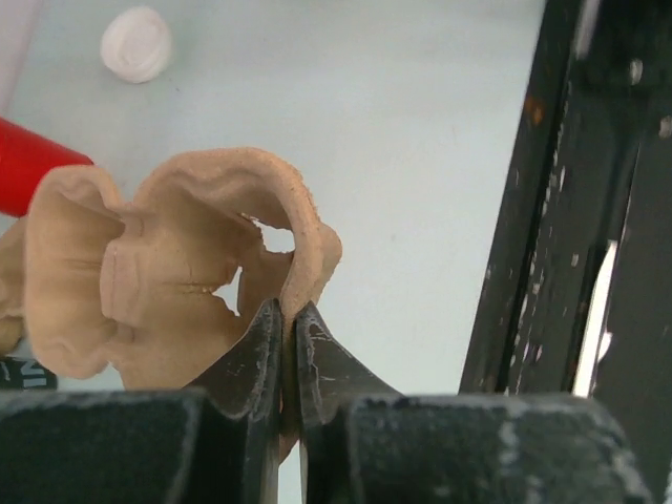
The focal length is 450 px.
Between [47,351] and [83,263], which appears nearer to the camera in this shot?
[47,351]

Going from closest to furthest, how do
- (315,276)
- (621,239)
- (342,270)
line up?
(315,276) → (621,239) → (342,270)

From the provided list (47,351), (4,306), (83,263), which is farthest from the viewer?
(4,306)

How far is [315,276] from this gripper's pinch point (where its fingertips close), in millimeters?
28

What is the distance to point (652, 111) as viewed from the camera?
0.396 meters

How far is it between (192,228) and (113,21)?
52.2 cm

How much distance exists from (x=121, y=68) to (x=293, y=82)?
0.229 m

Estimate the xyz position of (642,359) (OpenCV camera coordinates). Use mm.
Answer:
(234, 83, 367)

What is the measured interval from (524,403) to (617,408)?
403 mm

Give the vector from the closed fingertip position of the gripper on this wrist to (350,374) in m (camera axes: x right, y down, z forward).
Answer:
(0.018, 0.005, -0.063)

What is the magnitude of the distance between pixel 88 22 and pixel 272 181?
67.1 centimetres

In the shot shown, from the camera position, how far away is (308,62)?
1.651 ft

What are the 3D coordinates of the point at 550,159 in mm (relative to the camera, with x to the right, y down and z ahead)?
(190, -83, 420)

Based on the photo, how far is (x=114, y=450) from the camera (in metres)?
0.030

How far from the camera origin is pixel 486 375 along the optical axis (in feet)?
1.314

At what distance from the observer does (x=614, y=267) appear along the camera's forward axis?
1.260 ft

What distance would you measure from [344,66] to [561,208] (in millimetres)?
260

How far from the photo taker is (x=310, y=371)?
8.6 cm

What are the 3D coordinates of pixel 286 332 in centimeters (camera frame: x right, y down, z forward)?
(-1.3, 2.1, 11.6)

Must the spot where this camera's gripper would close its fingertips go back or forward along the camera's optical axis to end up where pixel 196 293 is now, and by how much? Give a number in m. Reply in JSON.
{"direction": "forward", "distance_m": 0.038}

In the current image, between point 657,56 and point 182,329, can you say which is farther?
point 657,56

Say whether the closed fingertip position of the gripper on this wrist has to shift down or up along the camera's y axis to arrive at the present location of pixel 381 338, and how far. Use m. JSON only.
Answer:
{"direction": "down", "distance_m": 0.063}

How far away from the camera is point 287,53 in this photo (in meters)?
0.514

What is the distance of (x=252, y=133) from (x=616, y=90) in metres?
0.350

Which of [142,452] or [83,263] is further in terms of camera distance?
[83,263]

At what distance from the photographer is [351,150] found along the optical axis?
0.471 metres

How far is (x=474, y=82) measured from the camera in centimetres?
44.9
